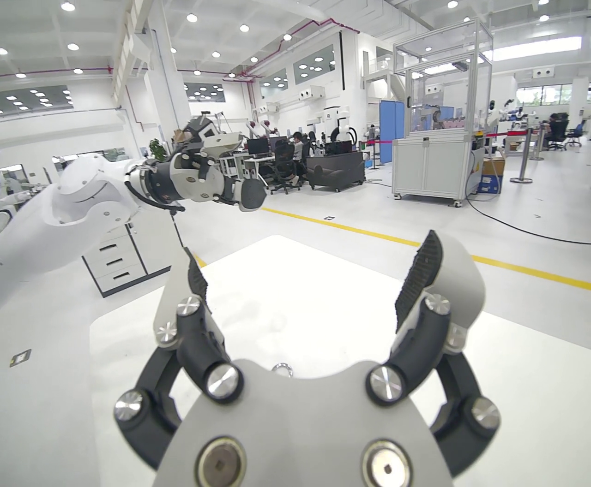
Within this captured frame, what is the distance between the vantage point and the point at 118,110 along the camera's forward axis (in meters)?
5.603

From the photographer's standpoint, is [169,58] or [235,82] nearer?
[169,58]

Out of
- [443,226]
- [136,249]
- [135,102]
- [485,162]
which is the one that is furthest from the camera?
[135,102]

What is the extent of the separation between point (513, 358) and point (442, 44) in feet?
11.764

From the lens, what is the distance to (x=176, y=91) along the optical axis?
427.7 cm

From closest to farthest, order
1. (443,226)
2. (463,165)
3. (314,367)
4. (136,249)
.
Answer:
(314,367) → (136,249) → (443,226) → (463,165)

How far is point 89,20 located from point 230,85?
11.750ft

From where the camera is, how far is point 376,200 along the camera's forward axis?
349.1 cm

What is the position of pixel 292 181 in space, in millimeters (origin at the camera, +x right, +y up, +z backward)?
(-149, 1198, -5127)

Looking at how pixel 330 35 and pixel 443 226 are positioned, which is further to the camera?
pixel 330 35

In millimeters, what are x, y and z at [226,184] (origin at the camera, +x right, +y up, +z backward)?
(-113, 75, -338)

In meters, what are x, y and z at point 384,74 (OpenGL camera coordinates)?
(2.435, 4.580, -6.217)

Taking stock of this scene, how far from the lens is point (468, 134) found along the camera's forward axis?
2.442m

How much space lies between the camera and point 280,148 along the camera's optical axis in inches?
182.33

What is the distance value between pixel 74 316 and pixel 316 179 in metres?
4.069

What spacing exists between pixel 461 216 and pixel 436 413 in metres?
2.824

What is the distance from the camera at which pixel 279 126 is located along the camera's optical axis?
7.013 meters

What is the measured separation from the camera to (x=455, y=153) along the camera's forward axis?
2.618 m

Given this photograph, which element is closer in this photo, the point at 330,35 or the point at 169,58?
the point at 169,58

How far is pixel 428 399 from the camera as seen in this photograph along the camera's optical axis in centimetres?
28.7

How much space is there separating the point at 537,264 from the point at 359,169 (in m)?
3.528

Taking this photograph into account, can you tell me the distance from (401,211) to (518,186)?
1.954 metres

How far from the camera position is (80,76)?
5.054 meters
